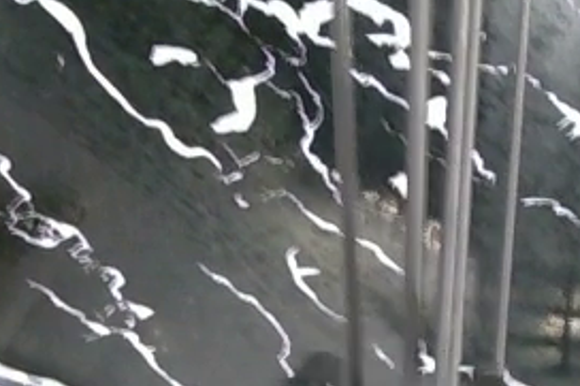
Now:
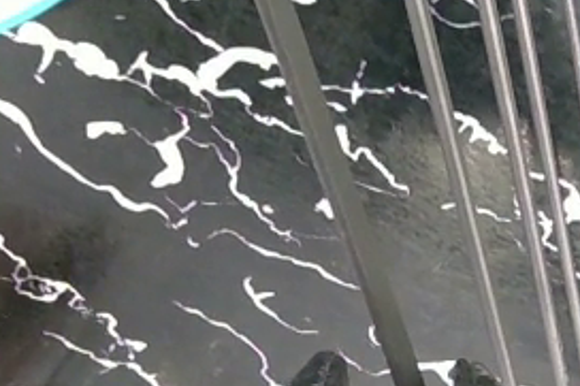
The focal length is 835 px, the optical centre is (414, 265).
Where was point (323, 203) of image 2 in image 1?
[399, 178]
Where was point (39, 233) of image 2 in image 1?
[57, 164]
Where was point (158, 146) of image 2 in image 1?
[233, 86]
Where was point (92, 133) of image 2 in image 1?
[158, 58]
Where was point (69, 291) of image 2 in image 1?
[76, 237]
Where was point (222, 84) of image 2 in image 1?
[325, 30]
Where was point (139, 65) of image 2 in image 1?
out of view
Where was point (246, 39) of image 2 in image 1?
out of view
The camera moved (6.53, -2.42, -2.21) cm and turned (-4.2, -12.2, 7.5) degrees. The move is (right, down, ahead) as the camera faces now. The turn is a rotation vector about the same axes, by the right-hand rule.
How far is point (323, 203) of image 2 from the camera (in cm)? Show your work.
Same point in image 1: (399, 178)
Lens distortion: small
With the camera's turn undone = (399, 178) rotated by (4.2, 12.2, -7.5) degrees = (563, 104)
Disparity in x = 563 - 323 = 240 px
Pixels from centre = 563 - 414 = 149 px
Depth = (focal length · move right - pixels from centre · move ahead) / disparity = (835 · 6.53 - 149 · (-2.21)) / 240 = (5452.55 - (-329.29)) / 240 = 5781.84 / 240 = 24.1 cm
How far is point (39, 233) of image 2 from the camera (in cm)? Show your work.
Same point in image 1: (57, 164)
Lens distortion: small
With the camera's turn undone = (57, 164) rotated by (4.2, 12.2, -7.5) degrees = (237, 144)
Disparity in x = 237 - 39 = 198 px
Pixels from centre = 237 - 414 = -177 px
Depth = (focal length · move right - pixels from centre · move ahead) / disparity = (835 · 6.53 - (-177) · (-2.21)) / 198 = (5452.55 - 391.17) / 198 = 5061.38 / 198 = 25.6 cm
